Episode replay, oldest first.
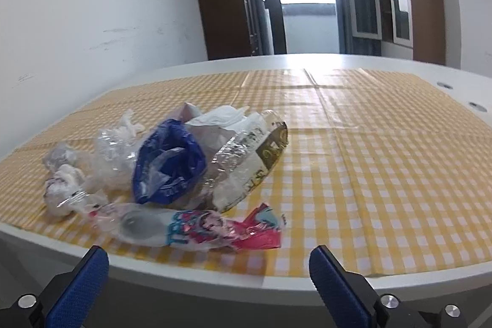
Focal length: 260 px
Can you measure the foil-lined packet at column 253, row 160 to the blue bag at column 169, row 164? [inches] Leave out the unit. 3.5
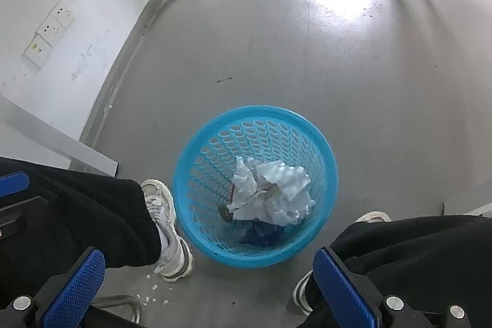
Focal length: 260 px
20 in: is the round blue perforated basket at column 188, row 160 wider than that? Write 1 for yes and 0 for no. 0
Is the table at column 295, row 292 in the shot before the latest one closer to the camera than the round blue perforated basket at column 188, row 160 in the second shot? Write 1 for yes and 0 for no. 1
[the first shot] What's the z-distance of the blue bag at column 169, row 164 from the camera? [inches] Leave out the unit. 9.6
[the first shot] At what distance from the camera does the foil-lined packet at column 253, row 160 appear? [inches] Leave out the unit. 10.7
